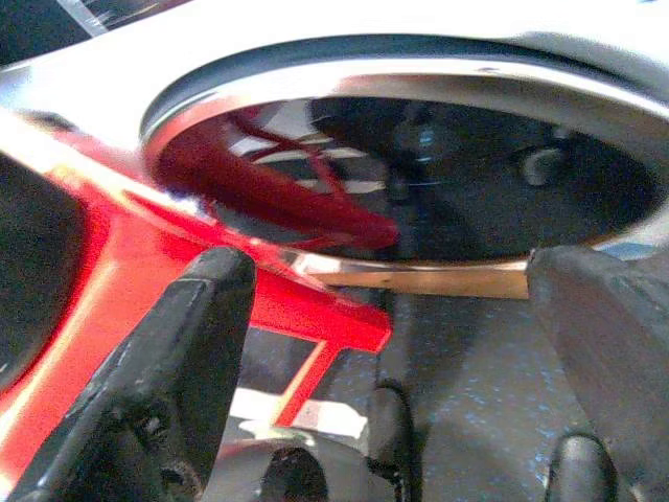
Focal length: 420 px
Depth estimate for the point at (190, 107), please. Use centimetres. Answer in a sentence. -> The point at (190, 107) lies at roughly 21.9 centimetres from the camera.
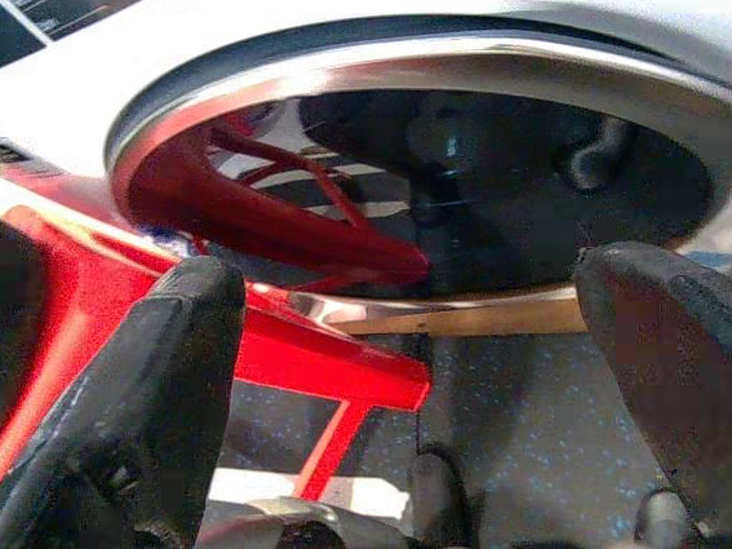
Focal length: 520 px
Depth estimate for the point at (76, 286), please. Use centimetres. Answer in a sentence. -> The point at (76, 286) lies at roughly 33.8 centimetres from the camera.
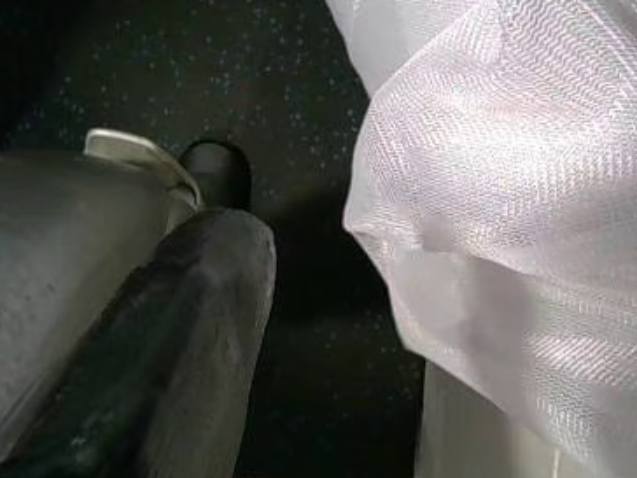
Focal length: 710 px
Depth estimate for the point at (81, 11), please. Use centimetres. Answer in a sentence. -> The point at (81, 11) lies at roughly 64.7 centimetres from the camera.
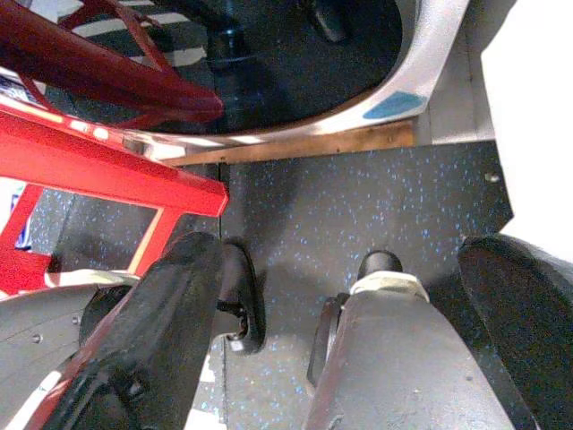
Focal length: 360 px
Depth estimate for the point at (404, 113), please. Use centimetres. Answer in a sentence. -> The point at (404, 113) lies at roughly 65.6 centimetres from the camera.
